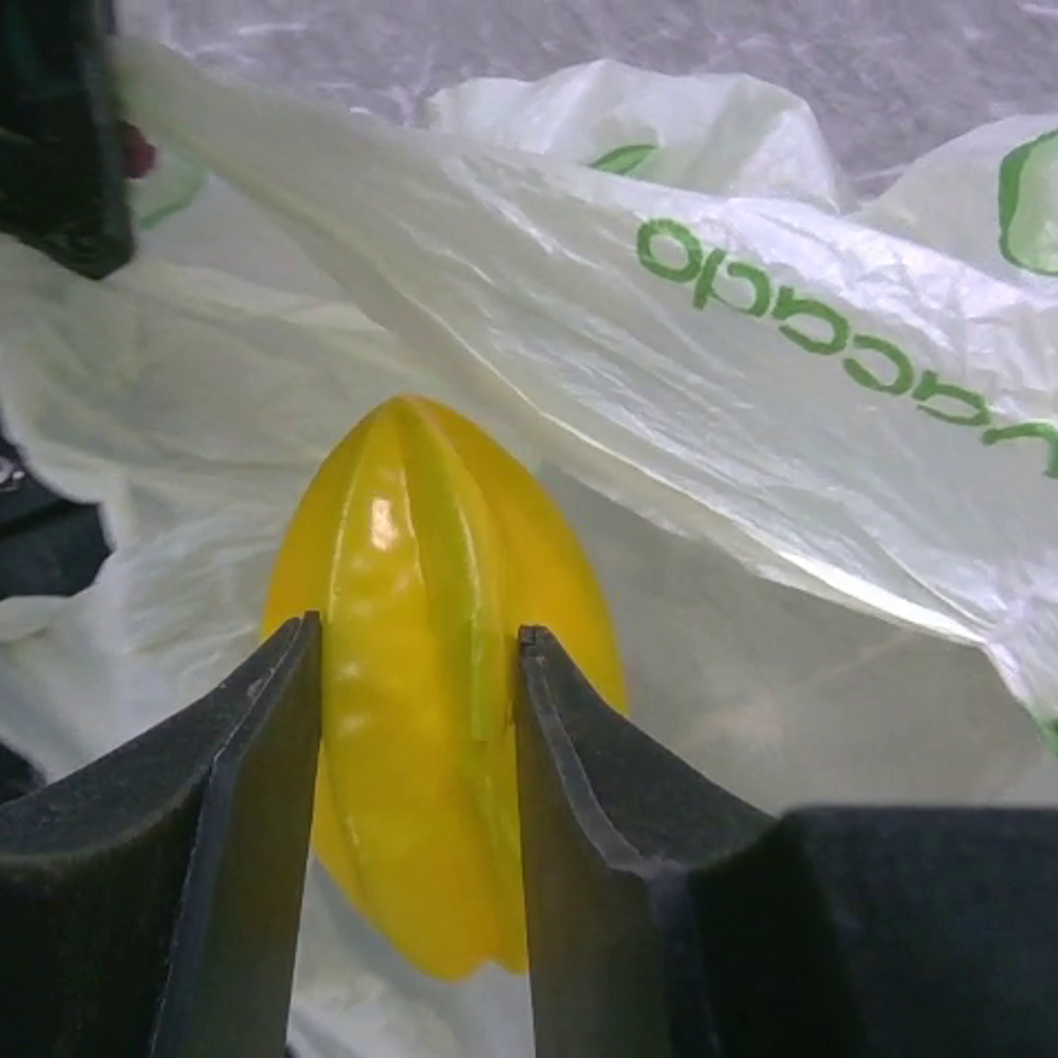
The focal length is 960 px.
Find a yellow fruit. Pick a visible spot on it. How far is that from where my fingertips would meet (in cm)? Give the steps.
Where the fingertips would meet: pixel (418, 645), depth ≈ 14.9 cm
Yellow fruit: pixel (435, 560), depth ≈ 14.3 cm
Ahead = object depth - fingertip depth = 14.3 - 14.9 = -0.6 cm
Right of the fingertips ≈ 0.3 cm
Down from the fingertips ≈ -1.3 cm
Total distance = sqrt(ahead^2 + right^2 + down^2) = sqrt((-0.6)^2 + 0.3^2 + (-1.3)^2) = 1.5 cm
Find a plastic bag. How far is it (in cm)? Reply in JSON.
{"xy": [955, 483], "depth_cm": 13.7}
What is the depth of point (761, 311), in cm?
13.9
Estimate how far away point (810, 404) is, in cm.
14.1
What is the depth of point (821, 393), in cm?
14.0
